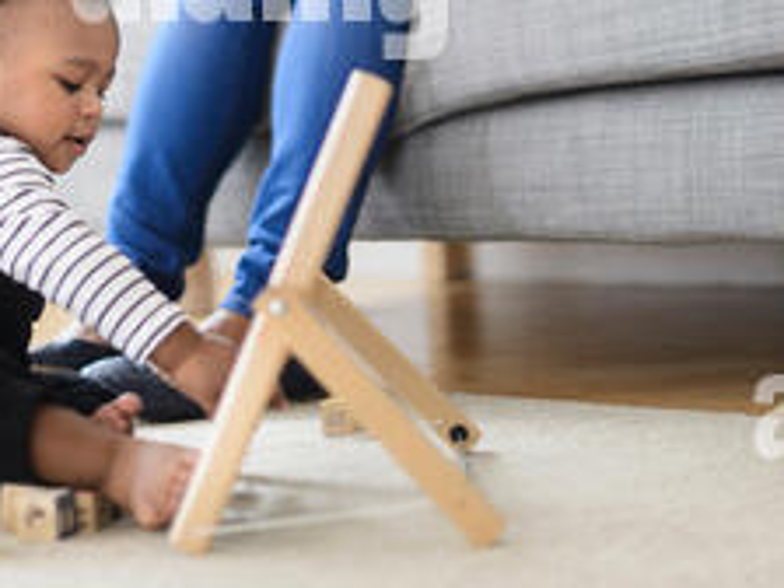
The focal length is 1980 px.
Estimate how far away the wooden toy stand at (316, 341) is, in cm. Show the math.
Endpoints: (376, 77), (181, 550)
Real size ~ 30.9 cm
Apparent size = sqrt((376 - 181)**2 + (550 - 77)**2) = 512 px
Depth = focal length * real size / apparent size = 1980 * 30.9 / 512 = 119.5 cm
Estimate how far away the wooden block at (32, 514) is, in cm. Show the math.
Endpoints: (0, 514), (77, 514)
Real size ~ 5.2 cm
Apparent size = 77 - 0 = 77 px
Depth = focal length * real size / apparent size = 1980 * 5.2 / 77 = 133.7 cm
